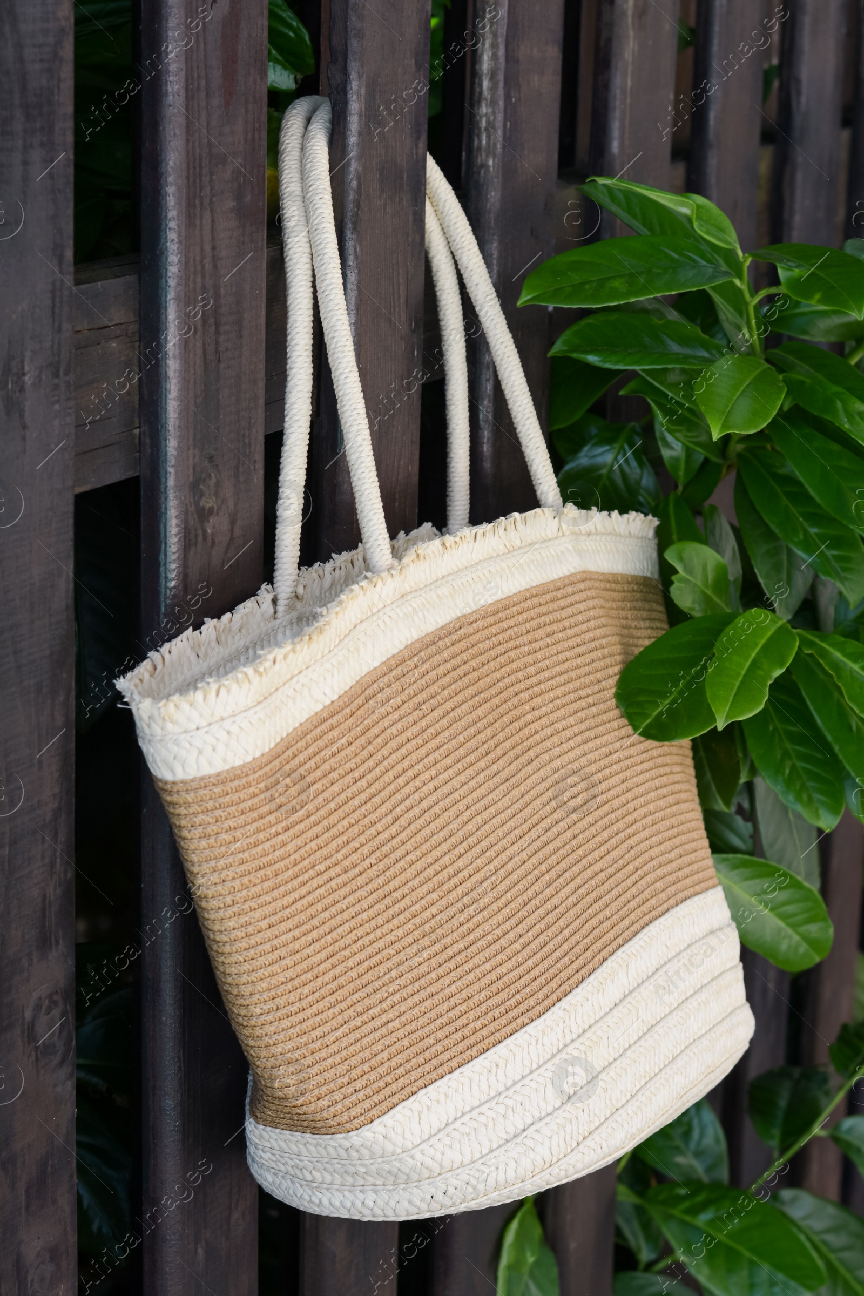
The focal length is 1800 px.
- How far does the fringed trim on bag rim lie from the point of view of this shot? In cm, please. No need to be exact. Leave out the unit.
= 99
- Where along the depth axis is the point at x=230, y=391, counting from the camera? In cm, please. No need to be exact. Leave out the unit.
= 103
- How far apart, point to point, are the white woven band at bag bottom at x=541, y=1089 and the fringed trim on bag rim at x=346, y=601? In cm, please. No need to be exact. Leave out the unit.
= 30
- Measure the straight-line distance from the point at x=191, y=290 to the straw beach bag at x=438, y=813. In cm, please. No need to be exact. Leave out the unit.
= 32
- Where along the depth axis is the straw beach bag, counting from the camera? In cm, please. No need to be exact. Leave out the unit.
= 102
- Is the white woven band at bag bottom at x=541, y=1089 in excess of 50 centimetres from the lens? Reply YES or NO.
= YES
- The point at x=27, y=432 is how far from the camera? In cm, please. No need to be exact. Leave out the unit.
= 92
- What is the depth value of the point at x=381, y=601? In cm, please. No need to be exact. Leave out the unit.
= 101
